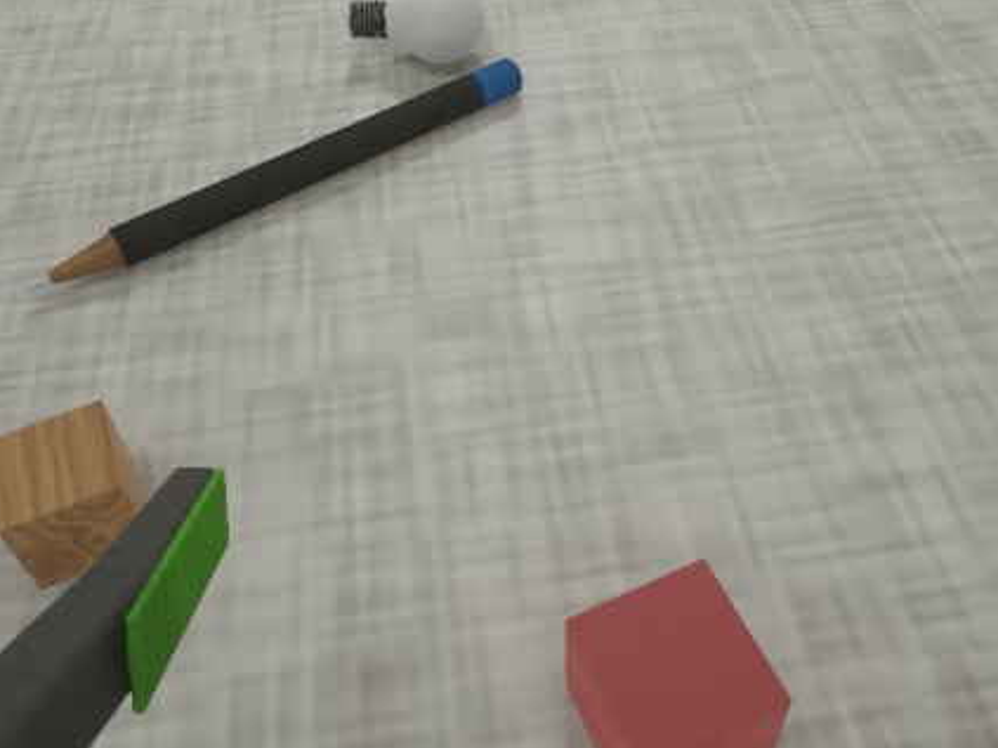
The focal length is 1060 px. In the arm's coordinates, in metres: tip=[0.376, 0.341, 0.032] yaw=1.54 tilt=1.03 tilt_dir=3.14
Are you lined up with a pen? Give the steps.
Pen: at (289, 173)
Where the gripper would land, going straight down: (614, 684)
Error right in the picture ≈ -0.074 m
Error up in the picture ≈ 0.139 m
Picture right, in the arm's axes = (cos(yaw), sin(yaw)) = (cos(1.54), sin(1.54)) = (0.031, 1.000)
Picture up, in the arm's axes = (-sin(yaw), cos(yaw)) = (-1.000, 0.031)
Move = error right × picture right + error up × picture up = -0.074 × (0.031, 1.000) + 0.139 × (-1.000, 0.031) = (-0.141, -0.070) m
Target = tip + move = (0.376, 0.341) + (-0.141, -0.070) = (0.235, 0.271) m
Length of the move = √((-0.141)² + (-0.070)²) = 0.157 m
Lined up (within 0.02 m)? 0.157 ≥ 0.02, so no
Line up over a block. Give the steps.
Block: at (673, 687)
Where the gripper would land, going straight down: (614, 684)
Error right in the picture ≈ 0.009 m
Error up in the picture ≈ -0.001 m
Picture right, in the arm's axes = (cos(yaw), sin(yaw)) = (cos(1.54), sin(1.54)) = (0.031, 1.000)
Picture up, in the arm's axes = (-sin(yaw), cos(yaw)) = (-1.000, 0.031)
Move = error right × picture right + error up × picture up = 0.009 × (0.031, 1.000) + (-0.001) × (-1.000, 0.031) = (0.001, 0.009) m
Target = tip + move = (0.376, 0.341) + (0.001, 0.009) = (0.377, 0.350) m
Length of the move = √(0.001² + 0.009²) = 0.009 m
Already lined up (within 0.02 m)? 0.009 < 0.02, so yes
